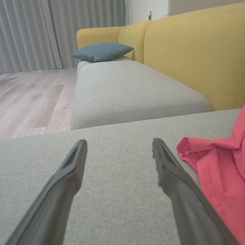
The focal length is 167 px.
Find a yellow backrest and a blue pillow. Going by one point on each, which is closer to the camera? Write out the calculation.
Yellow backrest: at (224, 51), depth: about 61.0 cm
Blue pillow: at (102, 51), depth: about 156.6 cm
Comparison: 61.0 < 156.6
Closer: yellow backrest
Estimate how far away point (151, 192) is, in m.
0.235
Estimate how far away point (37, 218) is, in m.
0.057
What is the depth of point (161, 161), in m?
0.085
